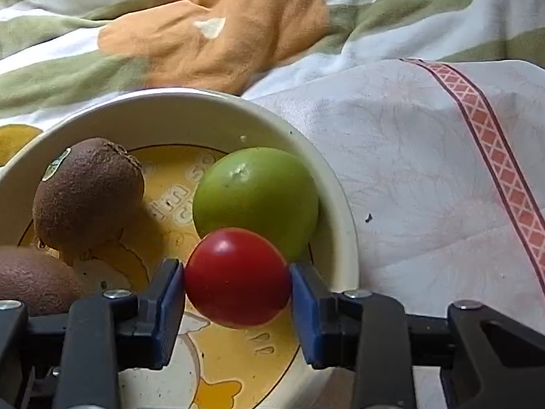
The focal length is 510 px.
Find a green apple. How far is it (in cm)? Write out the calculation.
Pixel: (257, 189)
Opposite edges: (199, 181), (317, 214)
Size in pixels = √((317 - 199)² + (214 - 181)²) = 123 px
Real size ≈ 5.2 cm
Distance from the camera = focal length × real size / size in pixels = 510 × 5.2 / 123 = 21.6 cm
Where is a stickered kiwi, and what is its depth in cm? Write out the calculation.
Pixel: (91, 189)
Opposite edges: (49, 167), (121, 227)
Size in pixels = √((121 - 49)² + (227 - 167)²) = 94 px
Real size ≈ 4.7 cm
Distance from the camera = focal length × real size / size in pixels = 510 × 4.7 / 94 = 25.5 cm
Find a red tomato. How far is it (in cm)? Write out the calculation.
Pixel: (234, 275)
Opposite edges: (195, 248), (279, 310)
Size in pixels = √((279 - 195)² + (310 - 248)²) = 104 px
Real size ≈ 2.9 cm
Distance from the camera = focal length × real size / size in pixels = 510 × 2.9 / 104 = 14.2 cm
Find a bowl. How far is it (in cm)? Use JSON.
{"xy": [178, 131], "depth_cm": 27.7}
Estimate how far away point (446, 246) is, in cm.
22.7
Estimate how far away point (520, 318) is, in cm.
19.8
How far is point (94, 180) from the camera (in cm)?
23.3
